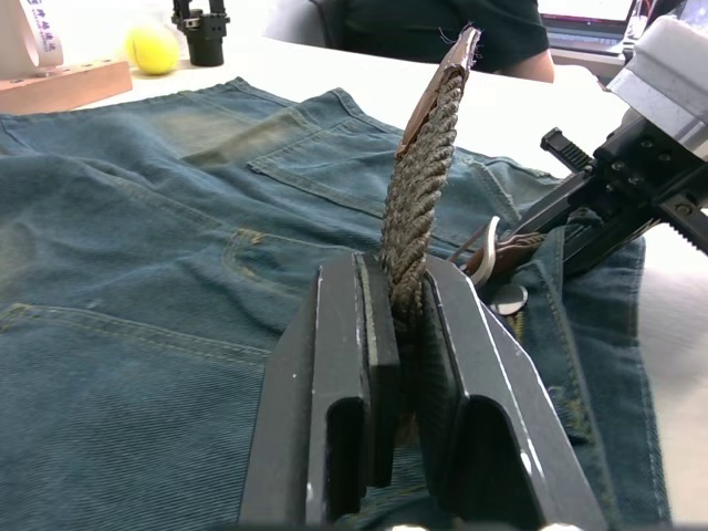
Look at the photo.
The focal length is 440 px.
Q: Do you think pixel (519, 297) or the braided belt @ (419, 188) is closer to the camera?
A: The braided belt @ (419, 188).
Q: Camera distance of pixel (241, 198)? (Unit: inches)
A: About 11.1 inches.
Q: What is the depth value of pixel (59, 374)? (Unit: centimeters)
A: About 17.3 centimeters.
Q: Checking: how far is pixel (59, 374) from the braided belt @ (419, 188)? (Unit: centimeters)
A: About 17.2 centimeters.
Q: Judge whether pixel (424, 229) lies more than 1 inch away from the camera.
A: Yes.
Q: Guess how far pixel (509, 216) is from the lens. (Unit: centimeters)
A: About 28.1 centimeters.
